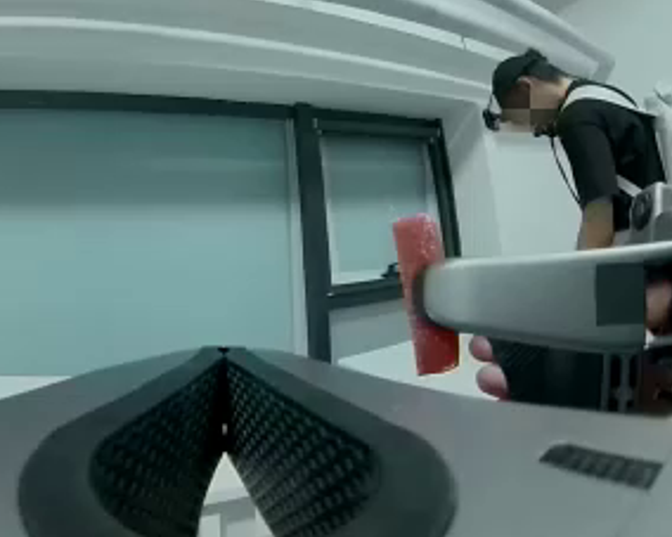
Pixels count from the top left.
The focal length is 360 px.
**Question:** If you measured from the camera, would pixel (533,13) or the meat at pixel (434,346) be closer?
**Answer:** meat at pixel (434,346)

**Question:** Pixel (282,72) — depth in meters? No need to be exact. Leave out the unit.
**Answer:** 1.2

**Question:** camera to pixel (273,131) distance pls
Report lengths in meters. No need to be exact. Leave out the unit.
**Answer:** 1.5

